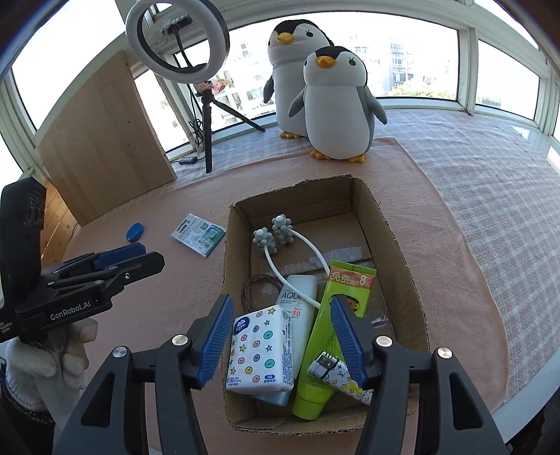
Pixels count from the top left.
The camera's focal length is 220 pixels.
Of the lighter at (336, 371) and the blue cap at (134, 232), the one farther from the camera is the blue cap.
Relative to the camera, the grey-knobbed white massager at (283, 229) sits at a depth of ten inches.
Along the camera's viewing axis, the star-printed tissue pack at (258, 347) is six inches out.
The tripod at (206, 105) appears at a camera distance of sixteen inches.
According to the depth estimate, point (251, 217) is twelve inches from the camera.
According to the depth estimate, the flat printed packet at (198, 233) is fourteen inches from the camera.
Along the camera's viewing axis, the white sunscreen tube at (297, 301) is eight inches out.
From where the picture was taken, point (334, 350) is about seven inches away.
